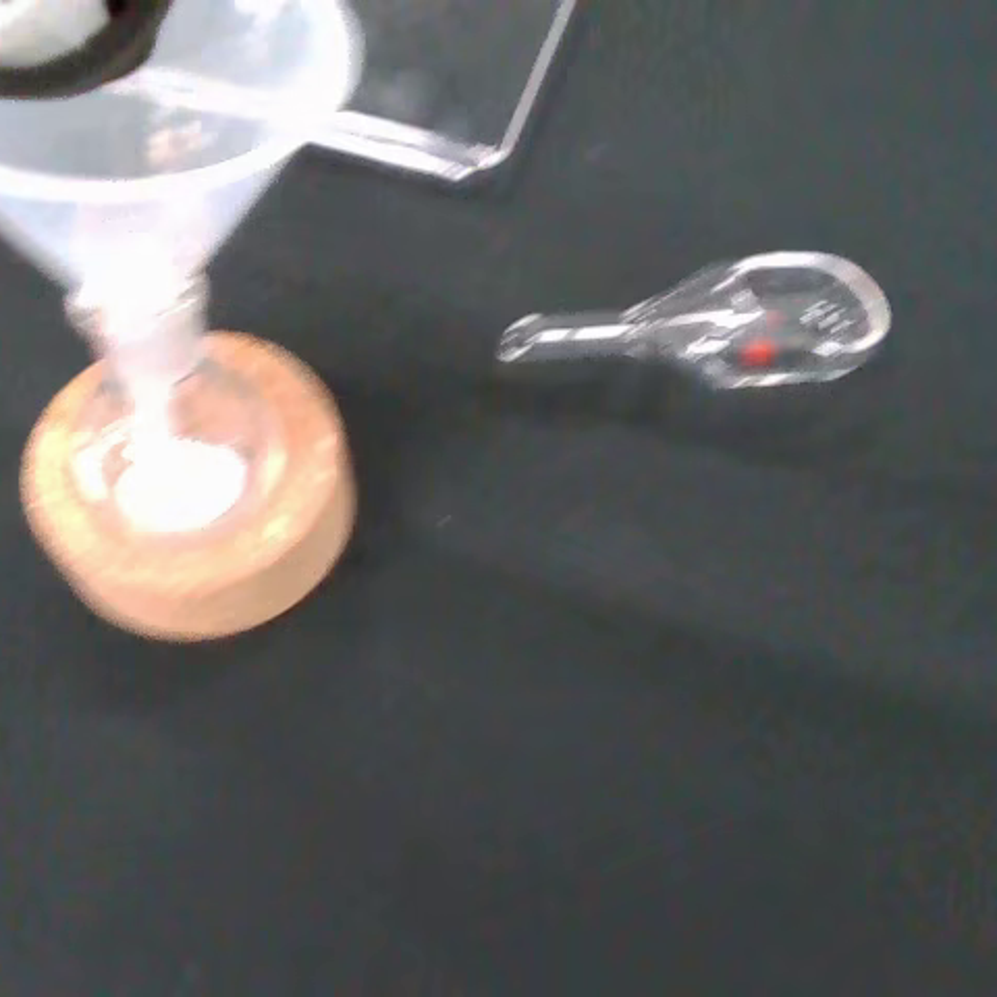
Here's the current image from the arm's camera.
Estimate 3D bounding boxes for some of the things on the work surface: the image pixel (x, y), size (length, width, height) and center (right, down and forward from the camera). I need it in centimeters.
1. clear plastic scoop: [777, 316], [11.1, 3.1, 2.6], [5.6, -5.0, 36.8] cm

